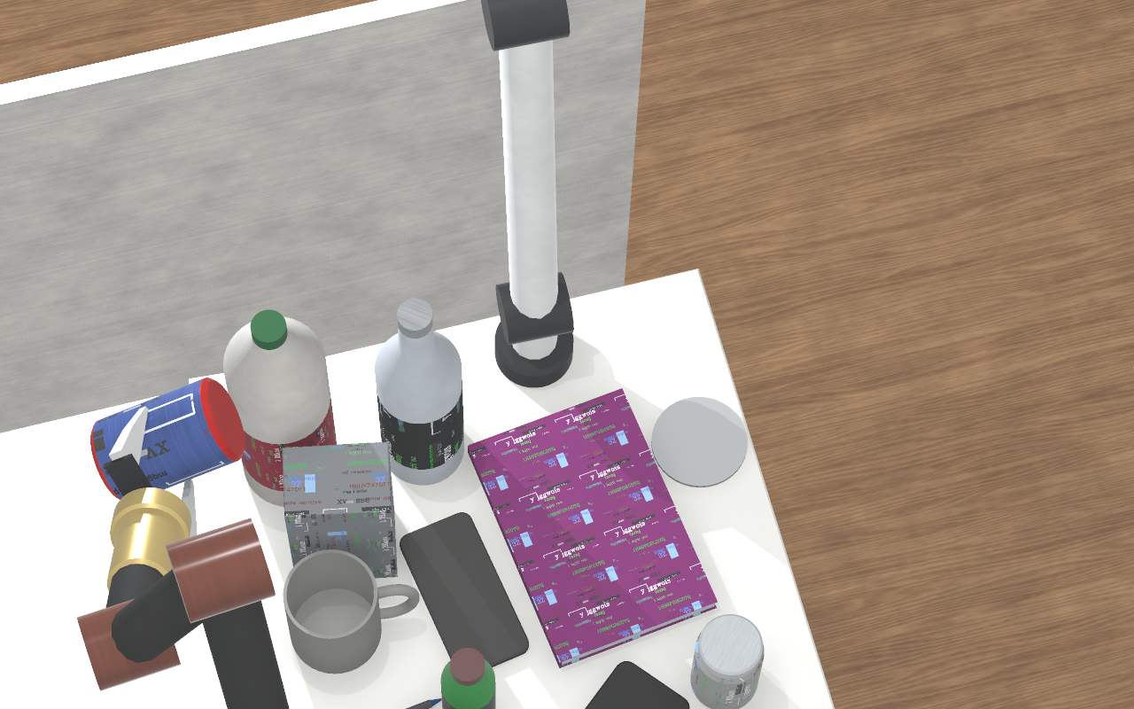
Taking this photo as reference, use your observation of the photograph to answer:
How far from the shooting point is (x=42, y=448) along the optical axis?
3.05 metres

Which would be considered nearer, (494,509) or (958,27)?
(494,509)

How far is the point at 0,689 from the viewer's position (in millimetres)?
2960

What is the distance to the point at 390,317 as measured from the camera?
364.6 centimetres

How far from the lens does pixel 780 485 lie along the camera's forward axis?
4059 mm

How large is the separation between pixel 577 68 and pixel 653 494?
459mm

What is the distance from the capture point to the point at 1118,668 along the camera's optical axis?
156.37 inches

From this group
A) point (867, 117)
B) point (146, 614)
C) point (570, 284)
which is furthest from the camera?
point (867, 117)

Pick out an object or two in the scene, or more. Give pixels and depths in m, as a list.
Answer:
- phone (463,589): 2.995 m
- book (591,527): 3.011 m

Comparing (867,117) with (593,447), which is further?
(867,117)

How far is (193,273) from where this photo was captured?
11.208ft

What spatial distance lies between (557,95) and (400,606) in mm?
587

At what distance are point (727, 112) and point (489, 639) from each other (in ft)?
4.70

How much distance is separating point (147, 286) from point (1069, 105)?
4.604 feet

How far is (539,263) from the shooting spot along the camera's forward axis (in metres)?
2.90

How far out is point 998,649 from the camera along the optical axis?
156.66 inches

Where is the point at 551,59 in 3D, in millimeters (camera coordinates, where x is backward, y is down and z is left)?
(-2648, -236, 12)

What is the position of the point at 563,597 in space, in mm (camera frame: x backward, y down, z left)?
(-2984, 219, 4)
